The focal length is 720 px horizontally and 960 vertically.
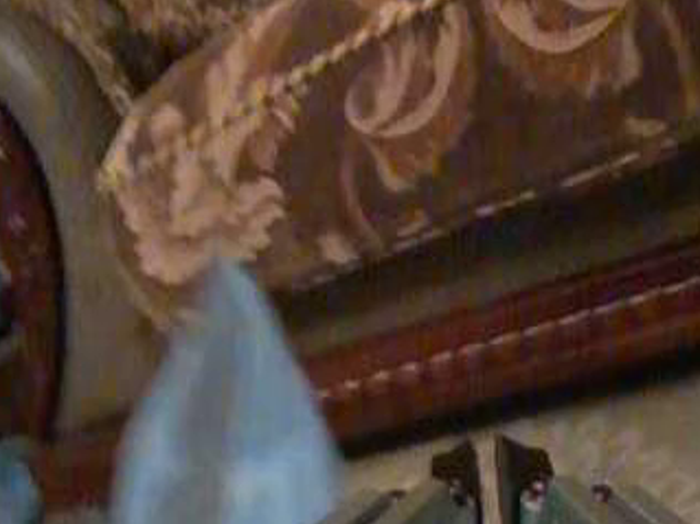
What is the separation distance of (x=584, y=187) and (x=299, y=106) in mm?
283

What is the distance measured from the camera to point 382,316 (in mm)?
855

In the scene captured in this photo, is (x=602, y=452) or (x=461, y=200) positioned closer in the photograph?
(x=461, y=200)

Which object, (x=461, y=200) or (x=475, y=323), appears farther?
(x=475, y=323)

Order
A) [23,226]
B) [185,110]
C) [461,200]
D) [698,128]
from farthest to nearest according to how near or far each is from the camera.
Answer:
[23,226]
[185,110]
[461,200]
[698,128]

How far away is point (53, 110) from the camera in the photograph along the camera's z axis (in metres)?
0.889

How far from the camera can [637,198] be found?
0.714m

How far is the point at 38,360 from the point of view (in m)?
0.999

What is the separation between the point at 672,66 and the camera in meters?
0.581

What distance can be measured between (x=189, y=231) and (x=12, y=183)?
28.1cm

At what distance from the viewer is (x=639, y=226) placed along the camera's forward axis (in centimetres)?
72.5

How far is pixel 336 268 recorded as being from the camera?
2.451 feet

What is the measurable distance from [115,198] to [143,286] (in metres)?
0.078

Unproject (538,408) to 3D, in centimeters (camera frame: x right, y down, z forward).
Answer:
(24.7, 14.3, 90.8)

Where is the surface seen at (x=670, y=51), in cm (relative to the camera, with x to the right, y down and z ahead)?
(27.6, -13.6, 57.9)

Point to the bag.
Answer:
(202,507)

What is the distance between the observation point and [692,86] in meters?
0.578

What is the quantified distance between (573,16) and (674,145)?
4.91 inches
